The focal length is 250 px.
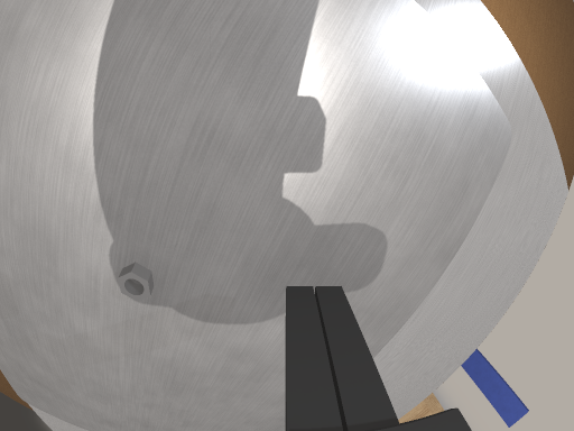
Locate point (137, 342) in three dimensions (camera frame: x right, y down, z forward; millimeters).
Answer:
(-96, 82, 125)

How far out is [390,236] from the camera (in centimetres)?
13.3

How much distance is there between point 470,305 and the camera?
208 millimetres

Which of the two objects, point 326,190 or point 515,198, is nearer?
point 326,190

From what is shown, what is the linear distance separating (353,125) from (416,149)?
40 mm

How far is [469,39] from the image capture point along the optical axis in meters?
0.094

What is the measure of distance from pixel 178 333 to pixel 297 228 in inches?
3.78

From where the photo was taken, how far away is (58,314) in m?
0.104

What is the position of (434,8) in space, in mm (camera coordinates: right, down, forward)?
(79, -111, 84)

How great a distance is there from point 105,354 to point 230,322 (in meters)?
0.103

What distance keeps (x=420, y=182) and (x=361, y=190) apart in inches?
1.54

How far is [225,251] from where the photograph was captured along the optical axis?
11.3 centimetres

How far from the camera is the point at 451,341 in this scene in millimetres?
235

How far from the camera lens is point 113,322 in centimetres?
11.5

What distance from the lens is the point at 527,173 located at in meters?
0.153

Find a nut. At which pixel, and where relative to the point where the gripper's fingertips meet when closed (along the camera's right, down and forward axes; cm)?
(132, 286), offset (-8.9, -0.3, 0.4)

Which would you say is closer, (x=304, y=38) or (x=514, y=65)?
(x=304, y=38)

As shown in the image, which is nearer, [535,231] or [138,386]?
[138,386]
